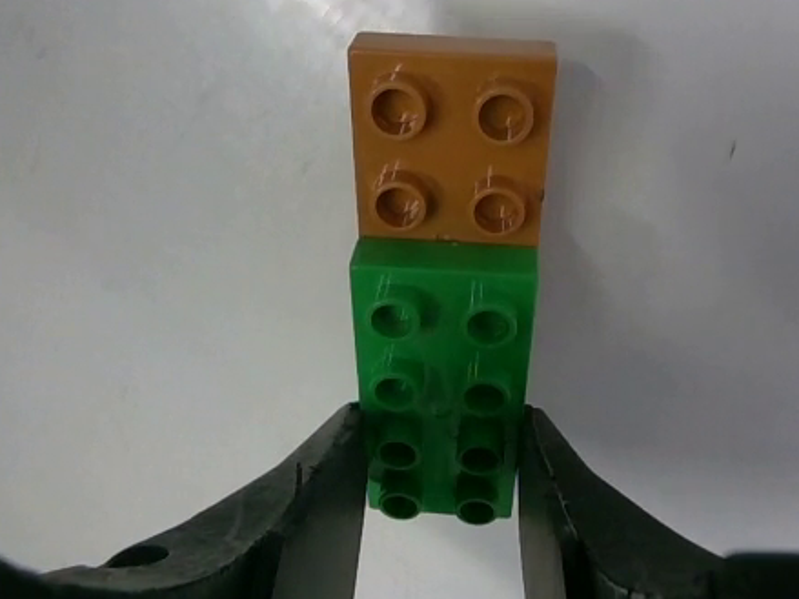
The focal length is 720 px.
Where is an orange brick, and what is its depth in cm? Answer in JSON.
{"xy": [454, 161], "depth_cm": 11.2}
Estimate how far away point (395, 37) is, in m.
0.108
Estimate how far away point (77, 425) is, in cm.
19.7
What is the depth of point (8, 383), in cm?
19.3
